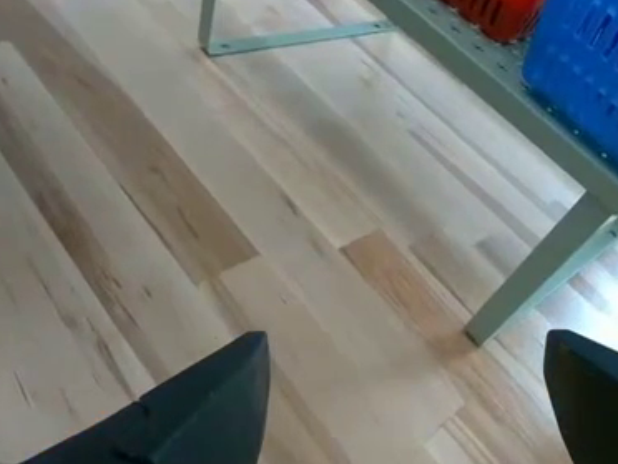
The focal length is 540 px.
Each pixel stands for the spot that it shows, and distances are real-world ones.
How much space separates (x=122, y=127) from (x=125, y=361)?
16.6 centimetres

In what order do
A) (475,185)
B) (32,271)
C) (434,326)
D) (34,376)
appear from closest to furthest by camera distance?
(34,376), (32,271), (434,326), (475,185)

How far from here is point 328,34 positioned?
504 millimetres

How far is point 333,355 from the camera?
11.17 inches

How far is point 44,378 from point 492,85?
23.9cm

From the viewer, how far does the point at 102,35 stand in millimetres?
417

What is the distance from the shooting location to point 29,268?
0.278 metres

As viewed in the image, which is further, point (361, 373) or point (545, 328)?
point (545, 328)

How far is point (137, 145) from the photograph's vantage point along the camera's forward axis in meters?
0.352

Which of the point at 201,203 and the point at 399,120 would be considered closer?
the point at 201,203

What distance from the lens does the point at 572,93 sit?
0.215m

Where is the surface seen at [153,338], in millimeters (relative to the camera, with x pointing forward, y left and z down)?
(267, 75, 52)

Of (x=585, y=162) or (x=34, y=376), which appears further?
(x=34, y=376)

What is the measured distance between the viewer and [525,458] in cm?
26.7

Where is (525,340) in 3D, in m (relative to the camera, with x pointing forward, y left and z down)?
(0.320, -0.136, 0.068)

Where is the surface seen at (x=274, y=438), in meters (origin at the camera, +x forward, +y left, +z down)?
(0.248, 0.015, 0.096)

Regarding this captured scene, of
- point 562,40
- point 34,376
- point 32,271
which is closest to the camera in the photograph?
point 562,40

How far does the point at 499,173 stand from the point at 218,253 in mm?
247

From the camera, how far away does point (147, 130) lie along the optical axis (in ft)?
1.190

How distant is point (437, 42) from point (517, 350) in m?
0.185

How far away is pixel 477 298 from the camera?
334 mm

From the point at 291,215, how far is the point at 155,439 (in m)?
0.283

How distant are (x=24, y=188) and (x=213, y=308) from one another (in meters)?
0.124
